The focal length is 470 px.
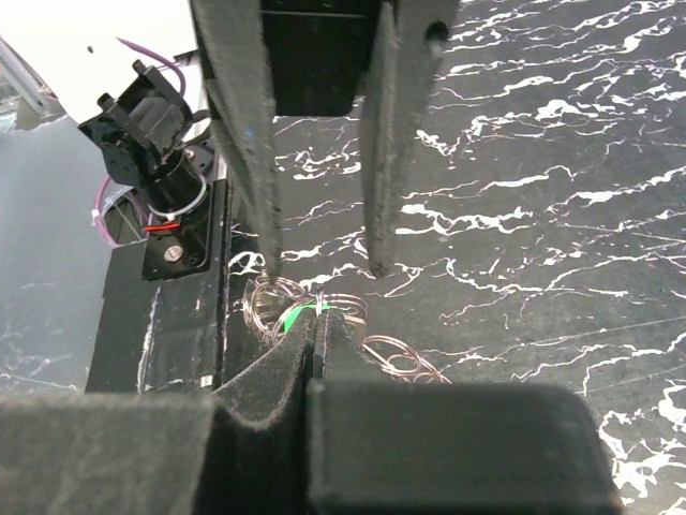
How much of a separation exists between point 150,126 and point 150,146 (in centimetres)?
1.8

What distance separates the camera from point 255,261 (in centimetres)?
44.6

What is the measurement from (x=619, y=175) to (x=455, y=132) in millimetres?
162

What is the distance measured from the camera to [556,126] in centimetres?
46.8

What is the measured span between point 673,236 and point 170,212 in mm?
459

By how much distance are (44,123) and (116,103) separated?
1.326ft

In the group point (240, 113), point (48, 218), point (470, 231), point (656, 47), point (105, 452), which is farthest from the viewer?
point (48, 218)

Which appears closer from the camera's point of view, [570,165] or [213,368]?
[213,368]

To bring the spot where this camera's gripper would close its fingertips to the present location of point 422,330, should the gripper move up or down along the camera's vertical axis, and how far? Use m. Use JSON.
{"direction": "down", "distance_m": 0.039}

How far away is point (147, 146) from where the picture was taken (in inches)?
16.32

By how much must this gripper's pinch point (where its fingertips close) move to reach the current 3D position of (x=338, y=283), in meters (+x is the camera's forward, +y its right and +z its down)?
(0.262, 0.003, 0.004)

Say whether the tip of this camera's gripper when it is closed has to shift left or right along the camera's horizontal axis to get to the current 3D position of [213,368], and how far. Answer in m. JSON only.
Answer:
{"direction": "left", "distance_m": 0.101}

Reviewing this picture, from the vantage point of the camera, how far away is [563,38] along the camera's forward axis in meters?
0.550

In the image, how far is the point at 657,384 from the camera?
12.18 inches

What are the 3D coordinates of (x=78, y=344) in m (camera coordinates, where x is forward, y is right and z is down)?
(0.431, -0.247, 0.082)

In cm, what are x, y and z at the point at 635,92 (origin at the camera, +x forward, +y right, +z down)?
(47.3, 30.0, -16.9)

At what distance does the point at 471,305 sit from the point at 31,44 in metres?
0.394

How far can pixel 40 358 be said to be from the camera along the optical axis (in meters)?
0.431

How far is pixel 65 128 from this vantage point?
66.6cm

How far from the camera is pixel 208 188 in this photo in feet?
1.668

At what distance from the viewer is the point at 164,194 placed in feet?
1.526

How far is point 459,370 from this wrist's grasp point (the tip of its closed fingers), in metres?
0.225

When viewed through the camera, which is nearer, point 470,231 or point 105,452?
point 105,452

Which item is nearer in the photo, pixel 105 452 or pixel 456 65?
pixel 105 452

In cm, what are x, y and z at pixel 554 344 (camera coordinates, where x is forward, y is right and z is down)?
(34.0, 15.6, 6.4)

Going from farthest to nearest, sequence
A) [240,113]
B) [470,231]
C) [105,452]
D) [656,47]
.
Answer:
[656,47]
[470,231]
[240,113]
[105,452]

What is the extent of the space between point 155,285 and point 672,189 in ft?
1.569
